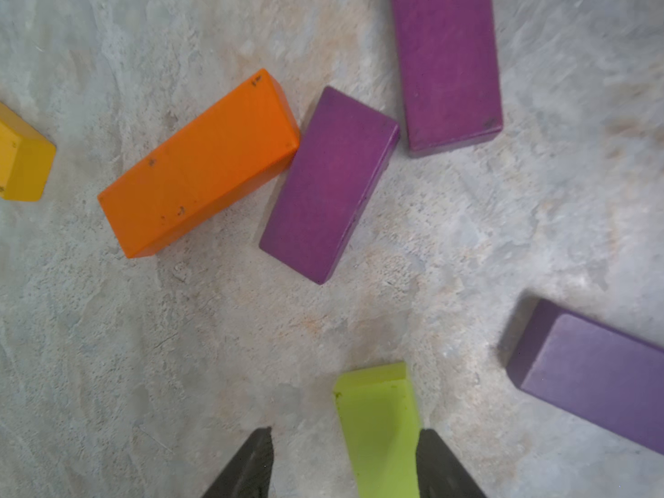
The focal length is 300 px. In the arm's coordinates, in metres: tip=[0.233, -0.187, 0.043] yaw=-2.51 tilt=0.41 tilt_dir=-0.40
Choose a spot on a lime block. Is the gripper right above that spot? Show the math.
Lime block: at (375, 405)
Going straight down, the gripper lands at: (356, 406)
Offset right in the picture ≈ 0.007 m
Offset up in the picture ≈ 0.001 m
Picture right, in the arm's axes = (cos(yaw), sin(yaw)) = (cos(-2.51), sin(-2.51)) = (-0.807, -0.590)
Picture up, in the arm's axes = (-sin(yaw), cos(yaw)) = (0.590, -0.807)
Move = offset right × picture right + offset up × picture up = 0.007 × (-0.807, -0.590) + 0.001 × (0.590, -0.807) = (-0.005, -0.005) m
Goal = tip + move = (0.233, -0.187) + (-0.005, -0.005) = (0.228, -0.192) m
Length of the move = √((-0.005)² + (-0.005)²) = 0.007 m
Lined up (within 0.02 m)? 0.007 < 0.02, so yes
